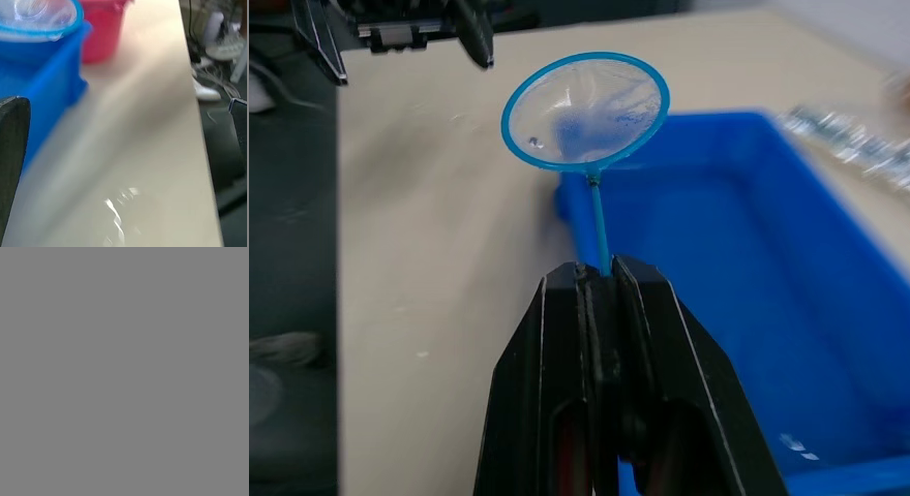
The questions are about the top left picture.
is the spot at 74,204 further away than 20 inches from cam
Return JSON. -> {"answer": false}
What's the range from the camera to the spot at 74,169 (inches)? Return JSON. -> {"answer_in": 10.5}
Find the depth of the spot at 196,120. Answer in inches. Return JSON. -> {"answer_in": 13.4}
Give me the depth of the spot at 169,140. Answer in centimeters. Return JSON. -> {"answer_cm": 31.0}
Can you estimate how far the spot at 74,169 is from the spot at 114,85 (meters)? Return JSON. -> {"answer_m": 0.134}
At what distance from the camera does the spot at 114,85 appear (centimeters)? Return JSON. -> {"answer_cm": 36.5}
